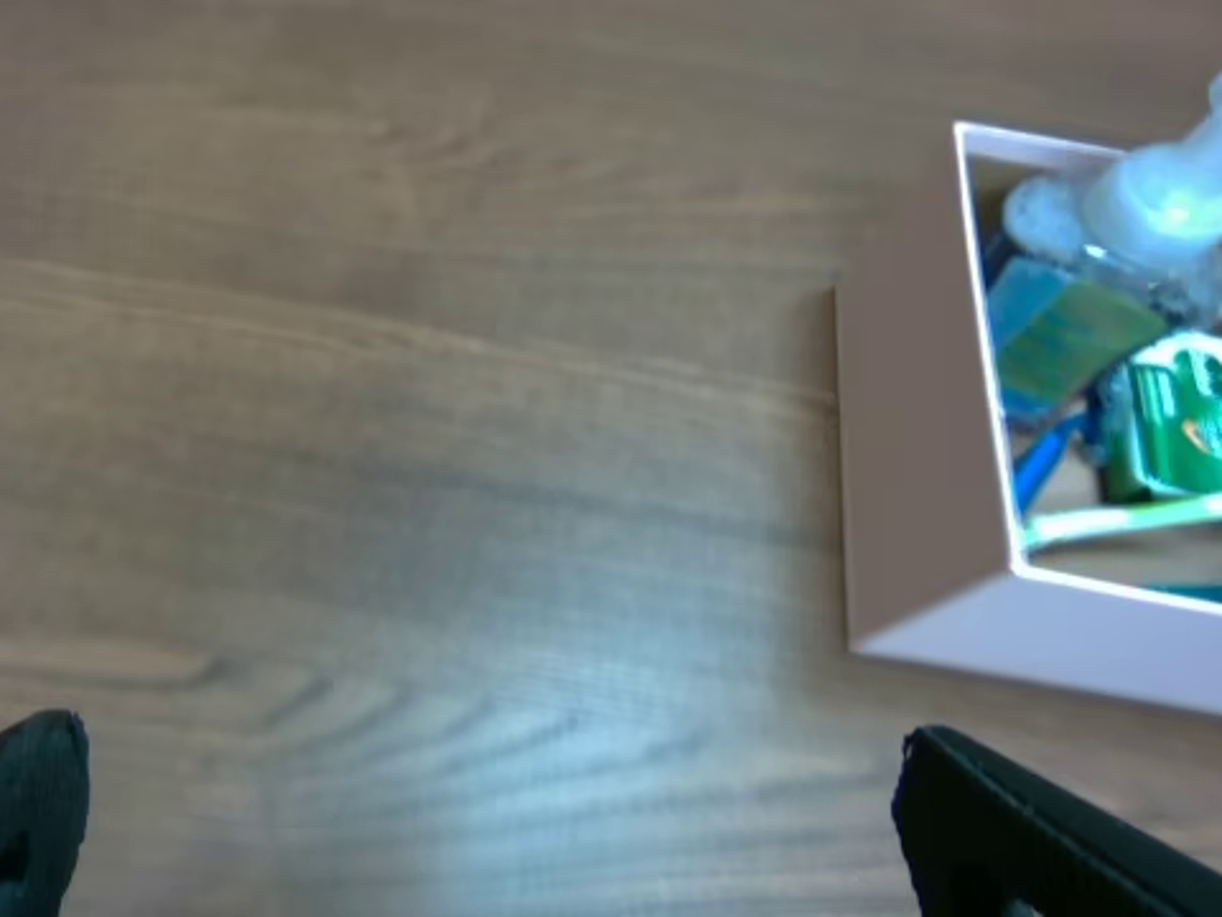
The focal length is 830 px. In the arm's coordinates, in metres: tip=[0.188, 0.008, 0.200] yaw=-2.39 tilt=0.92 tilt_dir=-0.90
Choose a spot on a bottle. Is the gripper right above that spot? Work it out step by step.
Bottle: pixel (1103, 263)
Where the gripper would land: (427, 830)
Gap right in the image ≈ 0.226 m
Gap up in the image ≈ 0.179 m
Image right, in the arm's axes = (cos(yaw), sin(yaw)) = (cos(-2.39), sin(-2.39)) = (-0.731, -0.683)
Image up, in the arm's axes = (-sin(yaw), cos(yaw)) = (0.683, -0.731)
Move = gap right · image right + gap up · image up = 0.226 · (-0.731, -0.683) + 0.179 · (0.683, -0.731) = (-0.043, -0.285) m
New position = tip + move = (0.188, 0.008) + (-0.043, -0.285) = (0.145, -0.277) m
Distance to move = √((-0.043)² + (-0.285)²) = 0.288 m
Lined up (within 0.02 m)? 0.288 ≥ 0.02, so no
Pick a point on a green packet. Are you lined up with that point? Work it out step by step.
Green packet: pixel (1185, 454)
Where the gripper would land: (427, 830)
Gap right in the image ≈ 0.313 m
Gap up in the image ≈ 0.146 m
Image right, in the arm's axes = (cos(yaw), sin(yaw)) = (cos(-2.39), sin(-2.39)) = (-0.731, -0.683)
Image up, in the arm's axes = (-sin(yaw), cos(yaw)) = (0.683, -0.731)
Move = gap right · image right + gap up · image up = 0.313 · (-0.731, -0.683) + 0.146 · (0.683, -0.731) = (-0.129, -0.321) m
New position = tip + move = (0.188, 0.008) + (-0.129, -0.321) = (0.059, -0.313) m
Distance to move = √((-0.129)² + (-0.321)²) = 0.346 m
Lined up (within 0.02 m)? 0.346 ≥ 0.02, so no
